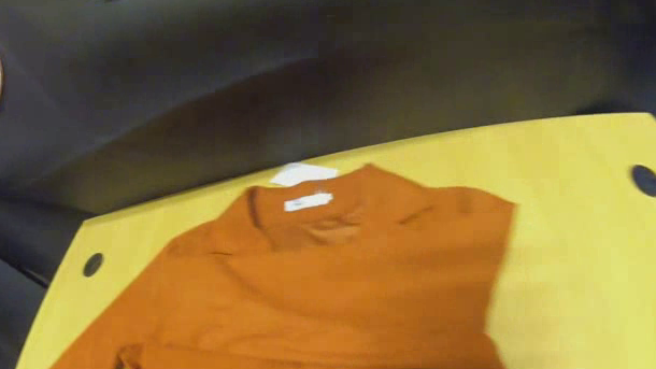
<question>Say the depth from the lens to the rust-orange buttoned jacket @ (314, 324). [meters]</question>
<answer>around 0.284 m</answer>
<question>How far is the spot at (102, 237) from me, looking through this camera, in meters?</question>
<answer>around 0.581 m</answer>
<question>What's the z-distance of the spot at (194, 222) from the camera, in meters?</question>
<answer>around 0.498 m</answer>
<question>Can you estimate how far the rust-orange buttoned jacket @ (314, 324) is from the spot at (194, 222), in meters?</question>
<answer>around 0.300 m</answer>
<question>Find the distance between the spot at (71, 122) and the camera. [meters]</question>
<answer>around 0.372 m</answer>
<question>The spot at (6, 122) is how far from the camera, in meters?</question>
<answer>around 0.344 m</answer>
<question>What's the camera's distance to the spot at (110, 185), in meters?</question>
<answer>around 0.515 m</answer>
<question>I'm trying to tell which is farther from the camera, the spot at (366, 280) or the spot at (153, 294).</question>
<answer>the spot at (153, 294)</answer>
